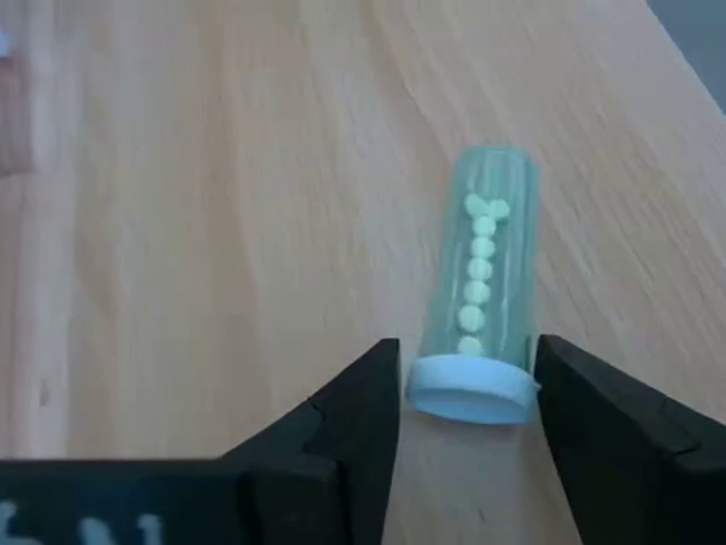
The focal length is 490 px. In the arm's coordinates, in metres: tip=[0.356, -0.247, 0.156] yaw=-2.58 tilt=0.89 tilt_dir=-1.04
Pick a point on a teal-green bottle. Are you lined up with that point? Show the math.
Teal-green bottle: pixel (483, 280)
Going straight down, the gripper lands at: (470, 356)
Error right in the picture ≈ 0.003 m
Error up in the picture ≈ 0.017 m
Picture right, in the arm's axes = (cos(yaw), sin(yaw)) = (cos(-2.58), sin(-2.58)) = (-0.846, -0.533)
Picture up, in the arm's axes = (-sin(yaw), cos(yaw)) = (0.533, -0.846)
Move = error right × picture right + error up × picture up = 0.003 × (-0.846, -0.533) + 0.017 × (0.533, -0.846) = (0.007, -0.016) m
Goal = tip + move = (0.356, -0.247) + (0.007, -0.016) = (0.363, -0.263) m
Distance to move = √(0.007² + (-0.016)²) = 0.017 m
Lined up (within 0.02 m)? 0.017 < 0.02, so yes
